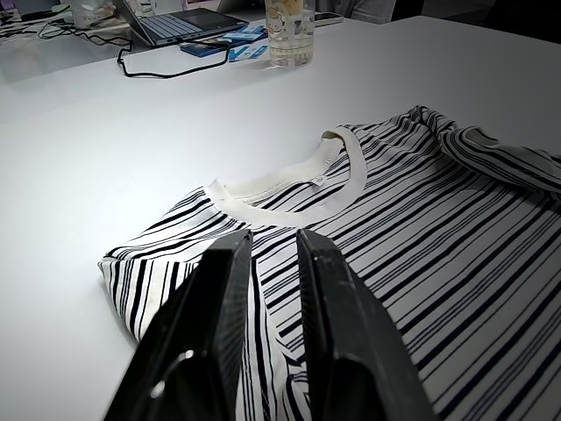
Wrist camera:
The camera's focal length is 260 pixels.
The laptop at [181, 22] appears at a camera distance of 712 millimetres.
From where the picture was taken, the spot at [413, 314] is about 163 millimetres away.
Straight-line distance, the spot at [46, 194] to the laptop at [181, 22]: 682 millimetres.
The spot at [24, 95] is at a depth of 450 millimetres.
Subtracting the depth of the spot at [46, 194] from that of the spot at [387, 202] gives -35 millimetres.
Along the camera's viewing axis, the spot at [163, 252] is 196 millimetres out.
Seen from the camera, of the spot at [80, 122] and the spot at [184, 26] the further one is the spot at [184, 26].
